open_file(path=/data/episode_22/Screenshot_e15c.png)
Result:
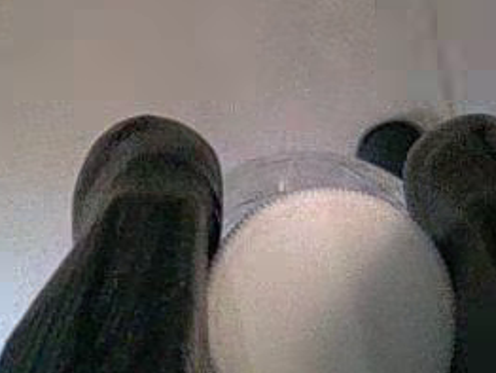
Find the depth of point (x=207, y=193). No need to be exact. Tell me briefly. 85 mm.
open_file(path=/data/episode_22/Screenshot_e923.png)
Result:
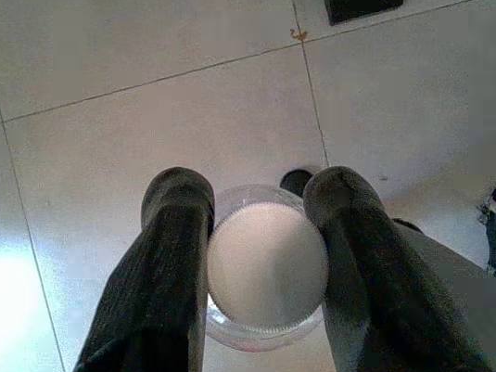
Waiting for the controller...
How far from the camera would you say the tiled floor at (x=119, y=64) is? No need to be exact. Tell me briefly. 644 mm, roughly.
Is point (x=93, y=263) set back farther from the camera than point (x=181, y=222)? yes
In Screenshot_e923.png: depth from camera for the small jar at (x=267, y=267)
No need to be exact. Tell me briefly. Estimated at 81 mm.
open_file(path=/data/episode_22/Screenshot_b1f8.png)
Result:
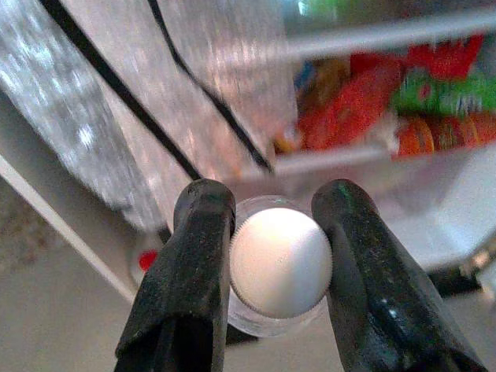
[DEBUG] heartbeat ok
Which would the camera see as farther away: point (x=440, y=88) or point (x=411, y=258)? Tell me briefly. Looks like point (x=440, y=88).
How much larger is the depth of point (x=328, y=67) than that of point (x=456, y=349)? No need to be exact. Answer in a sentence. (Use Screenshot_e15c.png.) Point (x=328, y=67) sits 541 mm further back.
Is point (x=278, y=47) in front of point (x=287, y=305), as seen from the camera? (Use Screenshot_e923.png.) no
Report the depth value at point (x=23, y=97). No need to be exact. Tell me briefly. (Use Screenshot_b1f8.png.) Maybe 225 mm.
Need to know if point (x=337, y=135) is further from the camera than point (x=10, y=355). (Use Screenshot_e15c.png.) yes
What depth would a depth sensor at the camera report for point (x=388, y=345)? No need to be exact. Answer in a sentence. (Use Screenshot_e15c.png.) Point (x=388, y=345) sits about 80 mm away.
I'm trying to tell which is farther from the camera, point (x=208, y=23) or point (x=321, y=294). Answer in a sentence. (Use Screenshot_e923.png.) Point (x=208, y=23) is deeper.
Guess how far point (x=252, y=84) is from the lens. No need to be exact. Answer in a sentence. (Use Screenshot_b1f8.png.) Point (x=252, y=84) sits about 336 mm away.
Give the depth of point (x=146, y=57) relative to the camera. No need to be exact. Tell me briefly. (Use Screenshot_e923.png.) Roughly 636 mm from the viewpoint.
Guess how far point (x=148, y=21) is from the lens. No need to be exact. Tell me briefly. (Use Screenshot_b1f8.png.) Looks like 237 mm.
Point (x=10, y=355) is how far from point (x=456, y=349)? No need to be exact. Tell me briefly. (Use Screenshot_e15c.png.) About 44 mm, straight-line.
